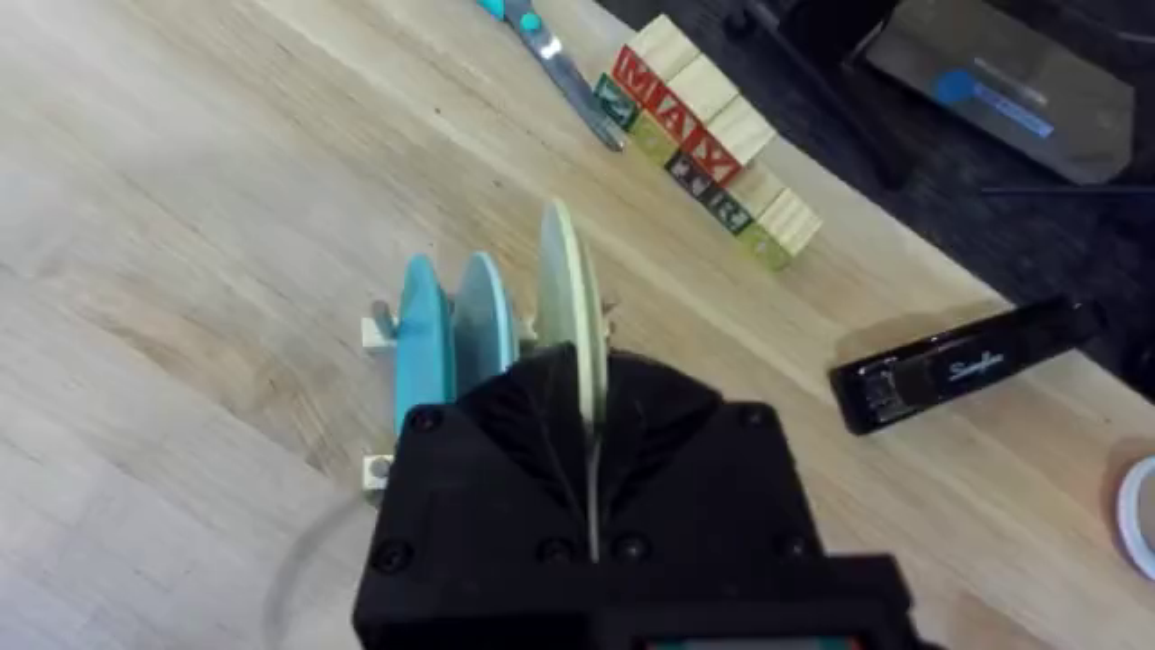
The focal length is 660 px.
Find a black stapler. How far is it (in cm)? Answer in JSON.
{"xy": [957, 367], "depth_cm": 33.9}
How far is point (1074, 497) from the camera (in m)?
0.41
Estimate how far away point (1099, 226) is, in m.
1.64
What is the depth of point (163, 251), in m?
0.33
